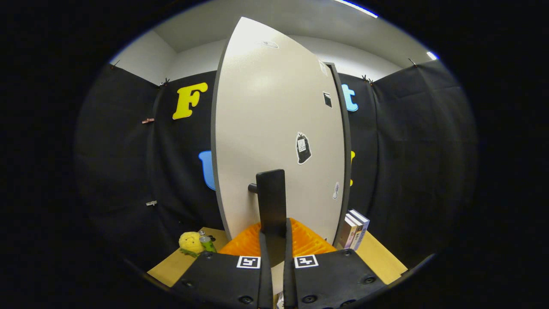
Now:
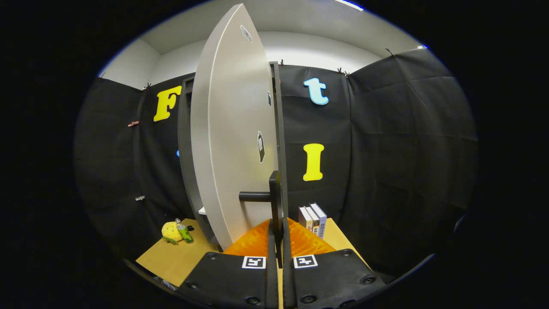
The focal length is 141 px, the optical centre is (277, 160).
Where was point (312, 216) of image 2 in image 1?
[354, 221]
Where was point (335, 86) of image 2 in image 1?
[362, 94]
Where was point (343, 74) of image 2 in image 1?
[367, 81]
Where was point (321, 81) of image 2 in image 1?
[350, 87]
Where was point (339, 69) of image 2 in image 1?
[363, 76]
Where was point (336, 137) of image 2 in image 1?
[364, 144]
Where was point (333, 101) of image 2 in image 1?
[361, 109]
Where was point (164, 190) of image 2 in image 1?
[180, 195]
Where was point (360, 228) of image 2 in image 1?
[382, 234]
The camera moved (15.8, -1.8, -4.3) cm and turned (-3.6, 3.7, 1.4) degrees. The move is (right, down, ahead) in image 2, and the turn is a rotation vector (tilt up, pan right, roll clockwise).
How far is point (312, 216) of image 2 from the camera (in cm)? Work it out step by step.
Match in image 1: (354, 221)
Lens distortion: too large to triangulate
Estimated depth ~ 56.6 cm
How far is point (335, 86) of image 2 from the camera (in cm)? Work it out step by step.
Match in image 1: (362, 94)
Lens distortion: too large to triangulate
Estimated depth ~ 93.4 cm
